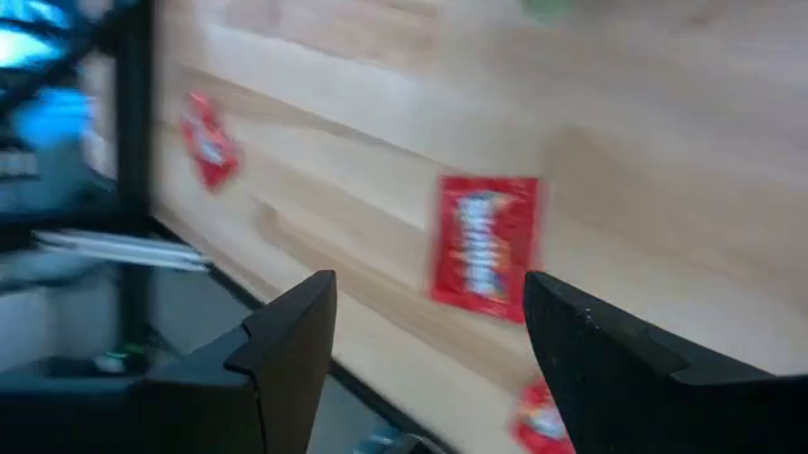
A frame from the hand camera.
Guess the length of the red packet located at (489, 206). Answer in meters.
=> 0.083 m, roughly.
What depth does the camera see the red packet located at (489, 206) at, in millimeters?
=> That's 236 mm.
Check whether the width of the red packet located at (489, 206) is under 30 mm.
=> No
